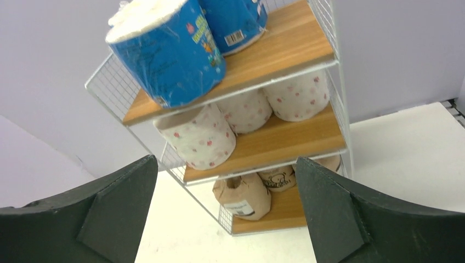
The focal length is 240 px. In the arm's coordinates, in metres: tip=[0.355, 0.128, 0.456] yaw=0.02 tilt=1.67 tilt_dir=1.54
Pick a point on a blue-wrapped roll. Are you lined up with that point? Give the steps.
Blue-wrapped roll: pixel (160, 41)
Going straight down, the gripper lands: below the image
Gap right in the image ≈ -0.056 m
Gap up in the image ≈ 0.144 m
Image right, in the arm's axes = (cos(yaw), sin(yaw)) = (cos(0.02), sin(0.02)) = (1.000, 0.020)
Image up, in the arm's axes = (-sin(yaw), cos(yaw)) = (-0.020, 1.000)
Move = gap right × image right + gap up × image up = -0.056 × (1.000, 0.020) + 0.144 × (-0.020, 1.000) = (-0.059, 0.143) m
New position = tip + move = (0.355, 0.128) + (-0.059, 0.143) = (0.296, 0.271) m
Distance to move = √((-0.059)² + 0.143²) = 0.155 m
Lined up (within 0.02 m)? 0.155 ≥ 0.02, so no
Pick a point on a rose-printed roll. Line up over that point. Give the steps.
Rose-printed roll: pixel (196, 131)
Going straight down, the gripper lands: below the image
Gap right in the image ≈ -0.106 m
Gap up in the image ≈ 0.178 m
Image right, in the arm's axes = (cos(yaw), sin(yaw)) = (cos(0.02), sin(0.02)) = (1.000, 0.020)
Image up, in the arm's axes = (-sin(yaw), cos(yaw)) = (-0.020, 1.000)
Move = gap right × image right + gap up × image up = -0.106 × (1.000, 0.020) + 0.178 × (-0.020, 1.000) = (-0.110, 0.176) m
New position = tip + move = (0.355, 0.128) + (-0.110, 0.176) = (0.245, 0.304) m
Distance to move = √((-0.110)² + 0.176²) = 0.208 m
Lined up already (within 0.02 m)? 0.208 ≥ 0.02, so no
